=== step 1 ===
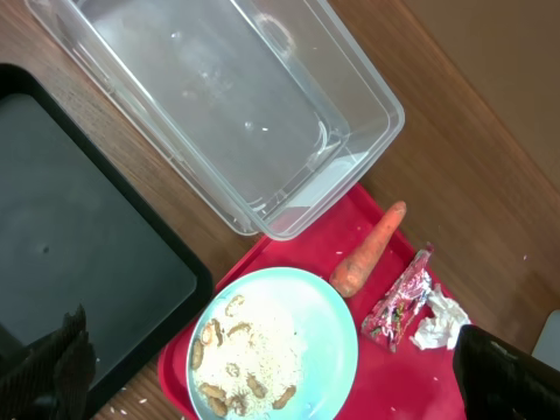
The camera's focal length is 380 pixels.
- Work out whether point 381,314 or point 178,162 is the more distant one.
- point 381,314
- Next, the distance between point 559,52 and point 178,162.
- 45.5 cm
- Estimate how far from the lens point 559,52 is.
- 44.4 cm
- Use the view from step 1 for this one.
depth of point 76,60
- 35.3 cm
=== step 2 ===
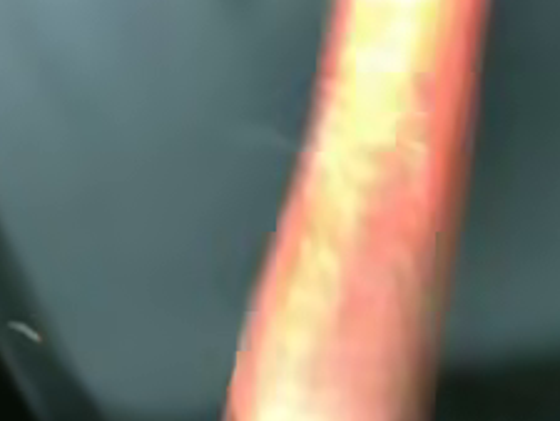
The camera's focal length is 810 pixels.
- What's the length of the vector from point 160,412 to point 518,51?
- 11.5 cm
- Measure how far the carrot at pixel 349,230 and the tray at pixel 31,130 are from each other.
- 6.6 cm
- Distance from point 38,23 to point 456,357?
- 10.8 cm
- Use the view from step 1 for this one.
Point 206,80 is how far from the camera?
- 40.1 cm
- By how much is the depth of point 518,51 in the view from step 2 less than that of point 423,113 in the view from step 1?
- 36.6 cm
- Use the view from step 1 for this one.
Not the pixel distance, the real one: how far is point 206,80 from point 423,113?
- 29.2 cm
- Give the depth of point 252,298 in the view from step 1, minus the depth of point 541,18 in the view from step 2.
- 24.9 cm
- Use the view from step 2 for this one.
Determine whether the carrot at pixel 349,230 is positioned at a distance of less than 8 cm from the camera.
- no
